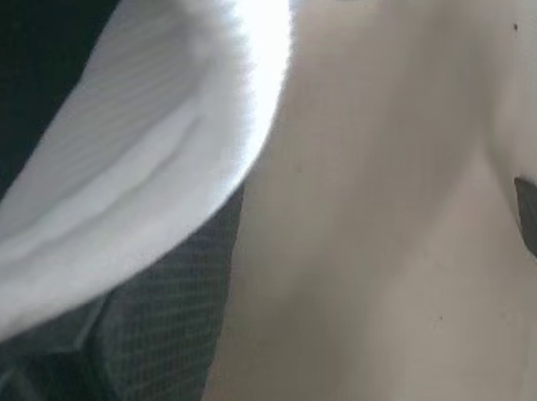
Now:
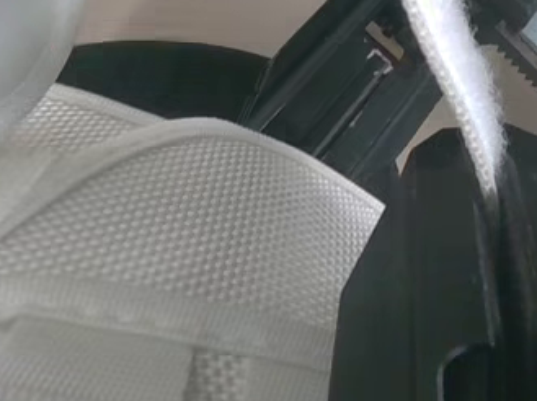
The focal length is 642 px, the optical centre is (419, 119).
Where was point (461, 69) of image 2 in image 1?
moved
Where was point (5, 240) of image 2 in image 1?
out of view
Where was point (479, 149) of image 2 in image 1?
moved
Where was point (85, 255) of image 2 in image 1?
out of view
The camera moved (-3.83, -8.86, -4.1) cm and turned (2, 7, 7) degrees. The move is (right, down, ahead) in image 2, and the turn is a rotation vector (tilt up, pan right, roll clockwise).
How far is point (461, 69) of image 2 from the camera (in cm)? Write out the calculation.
Match in image 1: it moved, so can't triangulate
Estimated depth ≈ 7.2 cm
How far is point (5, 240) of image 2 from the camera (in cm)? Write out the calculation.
Match in image 1: out of view, so can't triangulate
Estimated depth ≈ 7.9 cm
